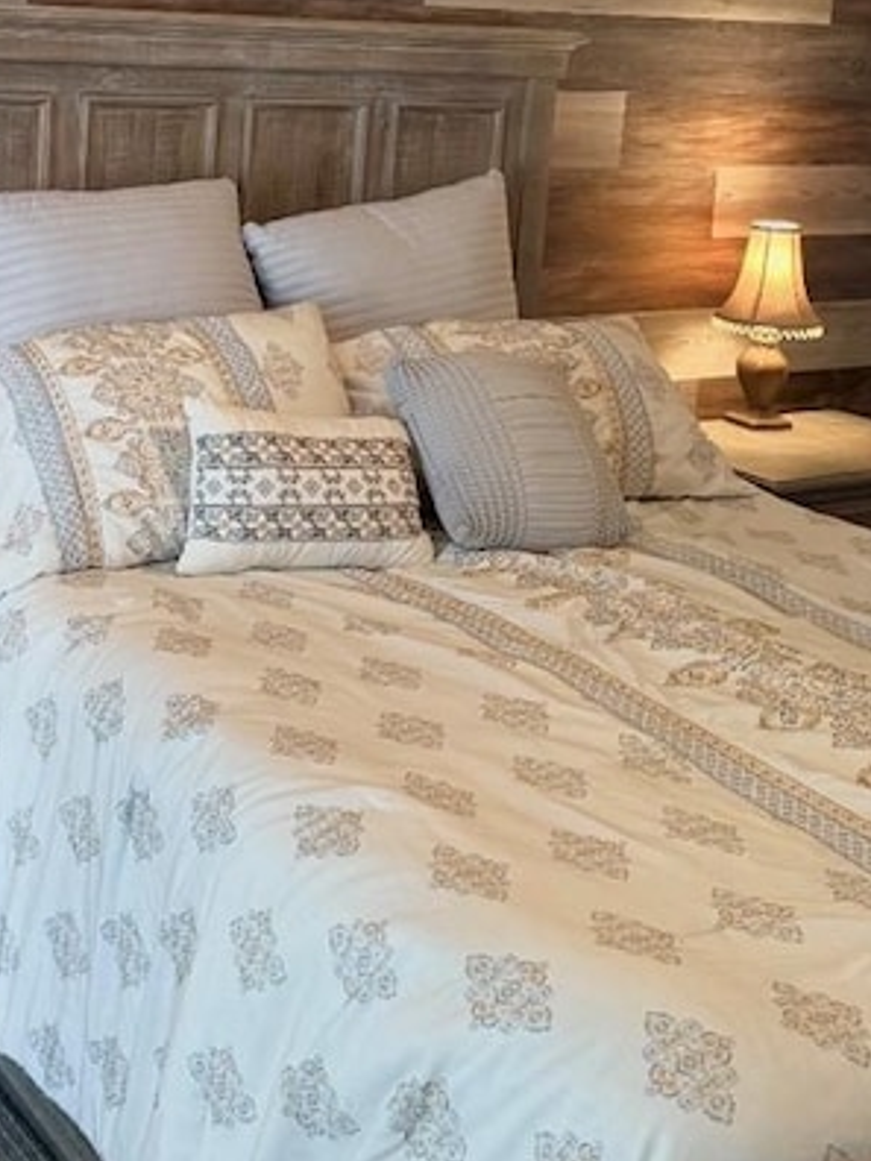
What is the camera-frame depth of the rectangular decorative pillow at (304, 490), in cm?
272.7
